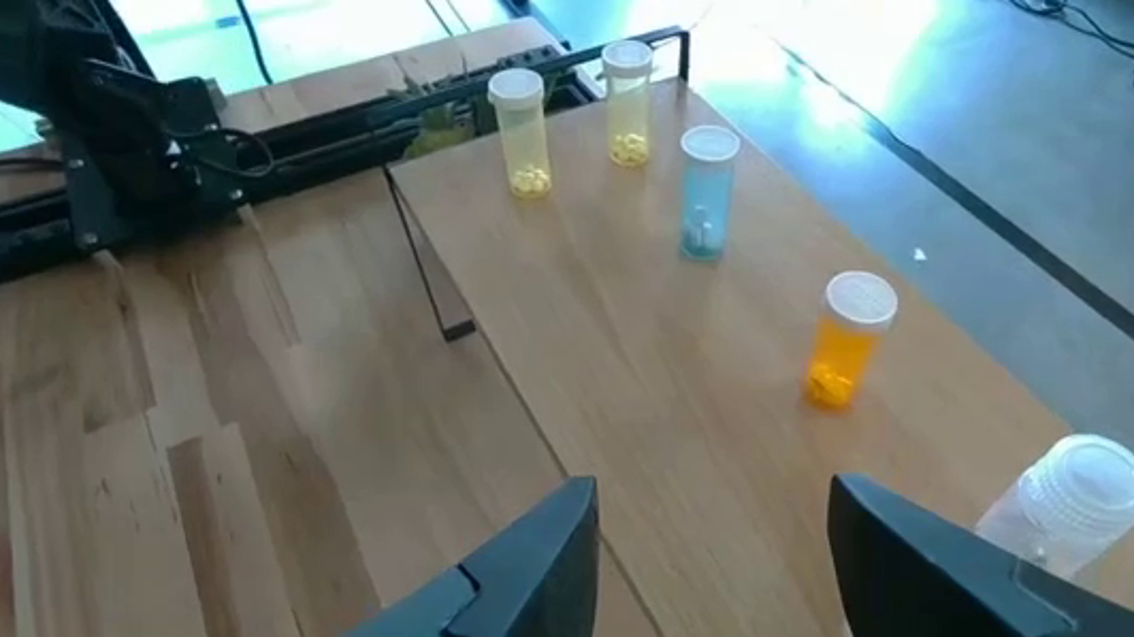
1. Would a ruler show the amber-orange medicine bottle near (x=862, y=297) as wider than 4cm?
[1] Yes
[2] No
2
